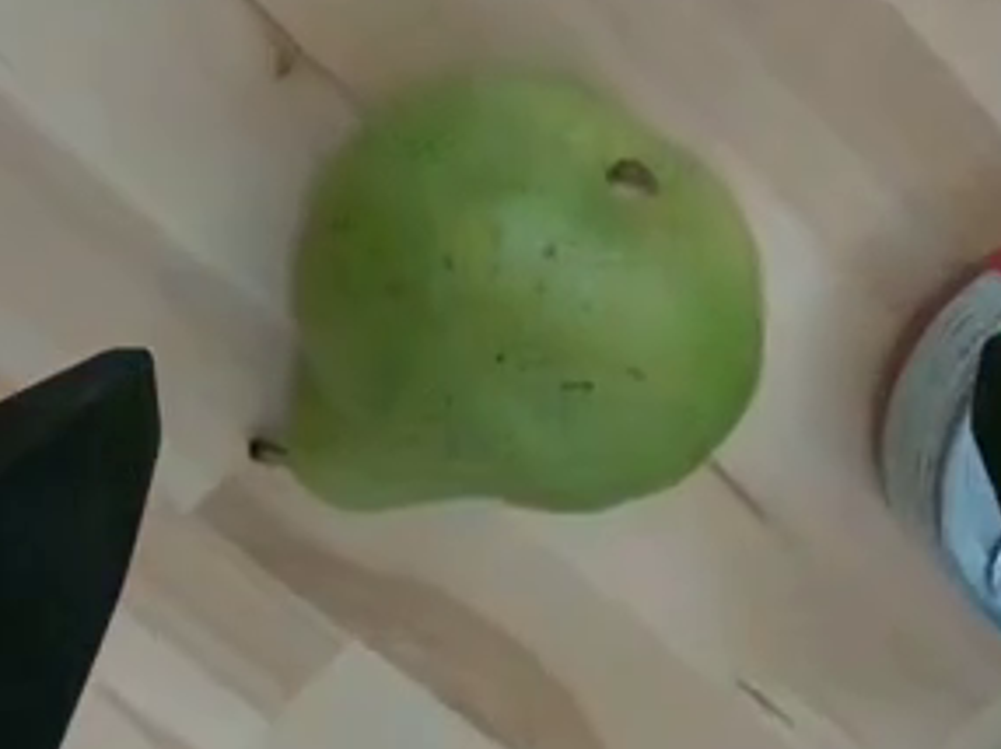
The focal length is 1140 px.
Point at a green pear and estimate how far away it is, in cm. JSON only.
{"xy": [523, 302], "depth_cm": 17.1}
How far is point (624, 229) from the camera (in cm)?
17.7
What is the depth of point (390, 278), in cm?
18.0
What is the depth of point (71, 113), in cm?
21.7
